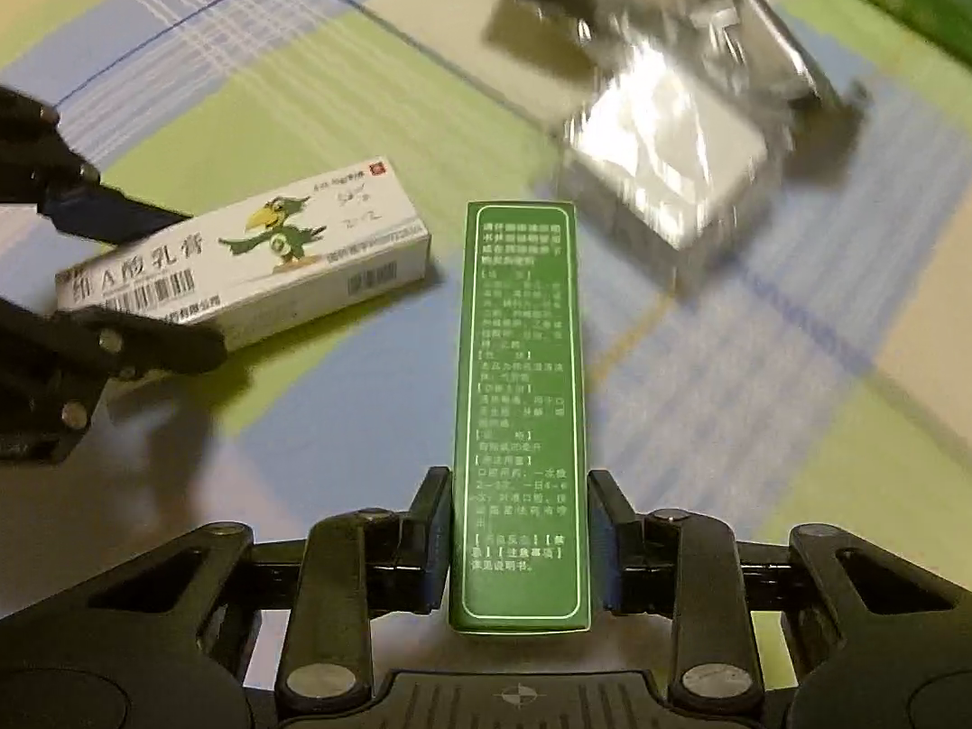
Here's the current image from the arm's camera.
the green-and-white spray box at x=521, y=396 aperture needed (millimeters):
23
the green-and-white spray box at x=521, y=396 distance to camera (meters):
0.125
